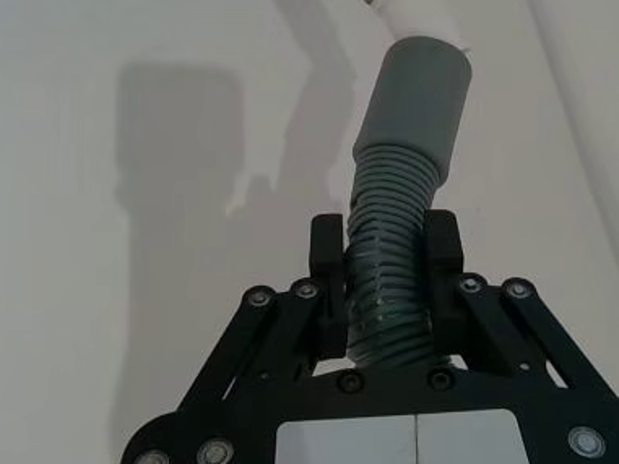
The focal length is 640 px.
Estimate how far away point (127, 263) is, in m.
0.22
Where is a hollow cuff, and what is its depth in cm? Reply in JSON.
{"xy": [419, 104], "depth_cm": 17.1}
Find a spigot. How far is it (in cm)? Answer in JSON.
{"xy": [421, 7], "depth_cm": 18.2}
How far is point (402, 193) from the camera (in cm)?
16.3
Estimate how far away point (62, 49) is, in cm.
23.6
